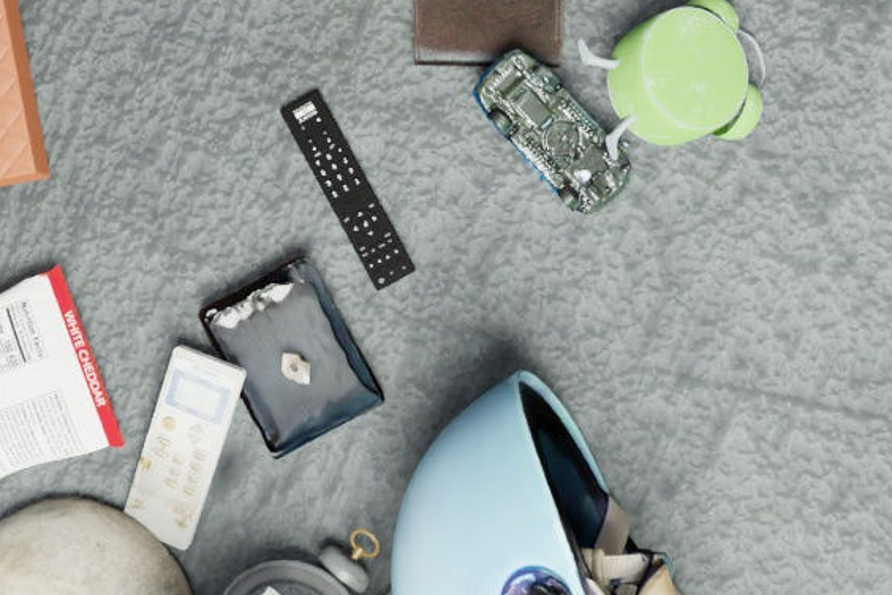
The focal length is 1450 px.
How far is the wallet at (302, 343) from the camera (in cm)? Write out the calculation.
Edges: (251, 282), (331, 431)
Actual size ≈ 11.4 cm
Size in pixels = √((331 - 251)² + (431 - 282)²) = 169 px
Depth = focal length × actual size / size in pixels = 1450 × 11.4 / 169 = 97.8 cm
